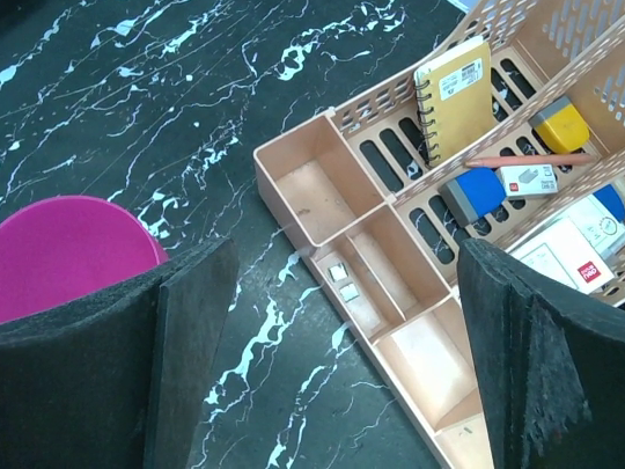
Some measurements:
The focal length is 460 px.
Measured horizontally, which side edge of the photo is a shorter distance from the yellow spiral notebook: right or left? Answer in JSON.
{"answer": "right"}
For the slowest grab of the blue eraser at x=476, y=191, should the gripper parked at the left or right edge of the picture be used? Answer in JSON.
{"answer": "left"}
Nudging the blue eraser sideways with fingers on its left side in the camera's view: toward the gripper or away from the gripper? Answer in JSON.
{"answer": "away from the gripper"}
